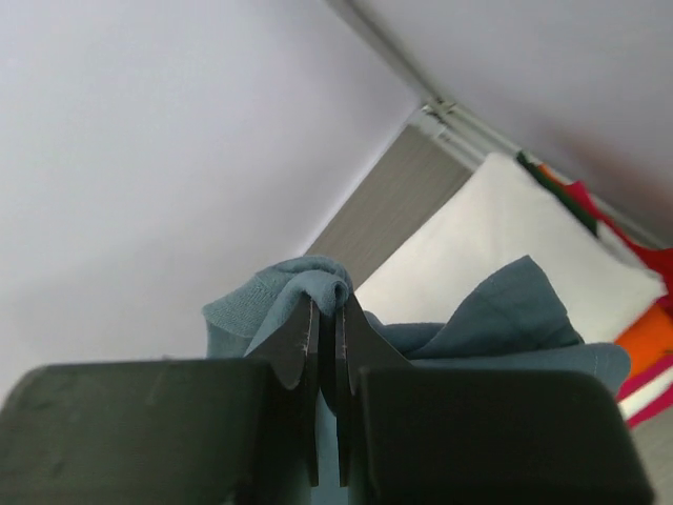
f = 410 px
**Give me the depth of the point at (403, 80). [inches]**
About 24 in.

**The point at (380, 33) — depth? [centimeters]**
About 52 cm.

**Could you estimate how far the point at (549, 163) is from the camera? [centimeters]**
About 53 cm.

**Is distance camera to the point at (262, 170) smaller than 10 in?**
No.

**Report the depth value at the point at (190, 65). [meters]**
About 0.47 m.

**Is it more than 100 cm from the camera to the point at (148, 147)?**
No.

